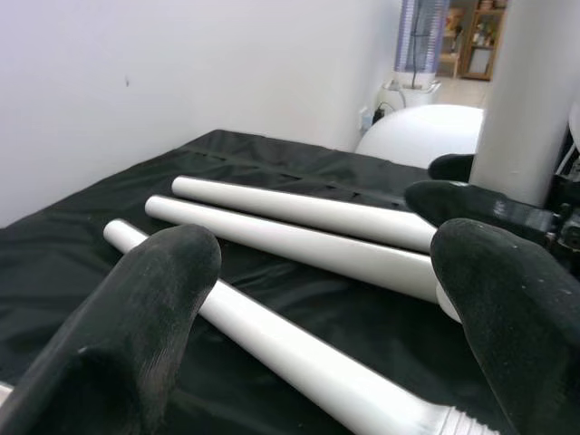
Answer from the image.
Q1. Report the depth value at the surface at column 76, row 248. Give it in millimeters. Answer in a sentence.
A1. From the lens, the surface at column 76, row 248 is about 409 mm away.

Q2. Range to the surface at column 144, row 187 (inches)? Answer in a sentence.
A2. In this image, the depth of the surface at column 144, row 187 is roughly 21.1 in.

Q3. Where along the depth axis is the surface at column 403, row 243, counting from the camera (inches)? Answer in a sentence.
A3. Seen from the camera, the surface at column 403, row 243 lies at a depth of 13.1 in.

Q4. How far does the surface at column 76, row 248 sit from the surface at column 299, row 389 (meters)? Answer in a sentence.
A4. Between the surface at column 299, row 389 and the surface at column 76, row 248, the distance is 0.305 m.

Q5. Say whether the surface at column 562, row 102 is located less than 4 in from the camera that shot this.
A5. No.

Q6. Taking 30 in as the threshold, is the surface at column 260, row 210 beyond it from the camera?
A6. No.

